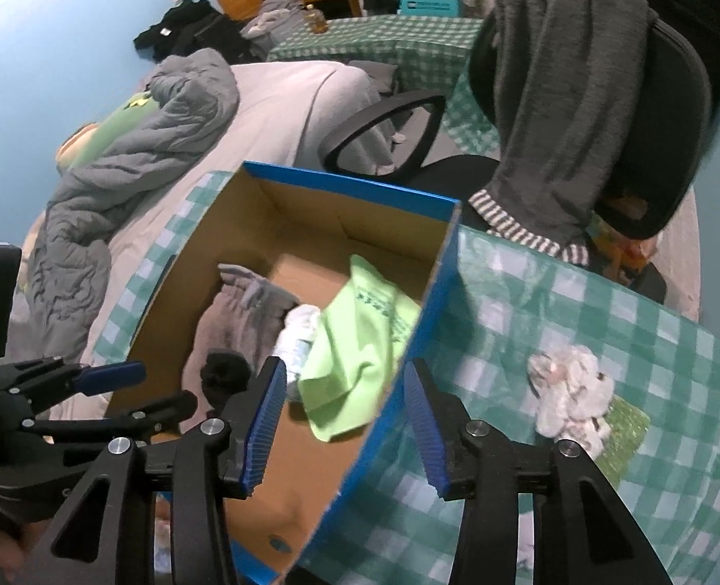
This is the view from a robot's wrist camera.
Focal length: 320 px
How distant is the crumpled white-and-grey rag located at column 572, row 393 from pixel column 365, row 503, in inches? Use a full sentence.
Answer: The straight-line distance between pixel column 365, row 503 and the crumpled white-and-grey rag located at column 572, row 393 is 8.0 inches.
What's the depth to pixel column 210, row 82, in inches? Answer in a sentence.
Answer: The distance from the camera to pixel column 210, row 82 comes out to 36.4 inches.
I'd like to know the distance between pixel column 72, row 229 and pixel column 380, row 279. (Unit: inches) Use a full sentence.
Answer: Pixel column 72, row 229 and pixel column 380, row 279 sit about 44.9 inches from each other.
